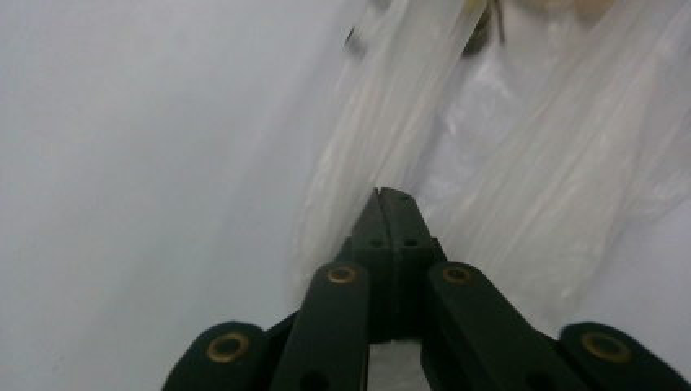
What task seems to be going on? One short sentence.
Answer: The gripper seems to be reaching for or handling clear plastic bags on a white surface.
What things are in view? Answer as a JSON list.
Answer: ["black gripper", "clear plastic bags", "white surface", "partly visible items at the top edge"]
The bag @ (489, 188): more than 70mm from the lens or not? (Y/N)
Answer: Y
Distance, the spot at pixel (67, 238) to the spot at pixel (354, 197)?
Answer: roughly 103mm
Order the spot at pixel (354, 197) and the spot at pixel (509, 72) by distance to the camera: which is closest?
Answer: Going with the spot at pixel (354, 197).
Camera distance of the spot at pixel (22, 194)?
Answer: I'd estimate 132mm.
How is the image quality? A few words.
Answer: Dim, soft and slightly blurry
